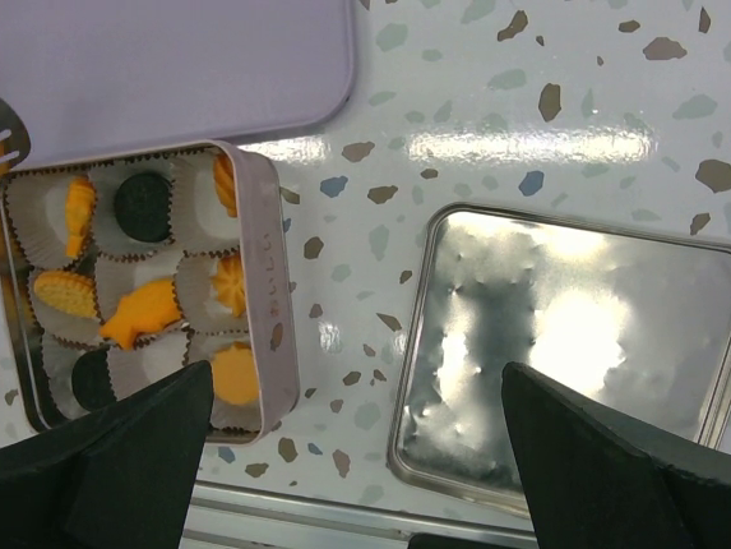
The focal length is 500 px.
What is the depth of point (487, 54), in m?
0.287
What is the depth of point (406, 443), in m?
0.338
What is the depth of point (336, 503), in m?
0.358
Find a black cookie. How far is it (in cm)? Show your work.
Position in the image: (142, 197)
Opposite edges: (142, 174), (142, 240)
Size in pixels = 240 - 174 = 66 px
Physical size ~ 4.4 cm
Distance from the camera = focal length * physical size / size in pixels = 500 * 4.4 / 66 = 33.3 cm
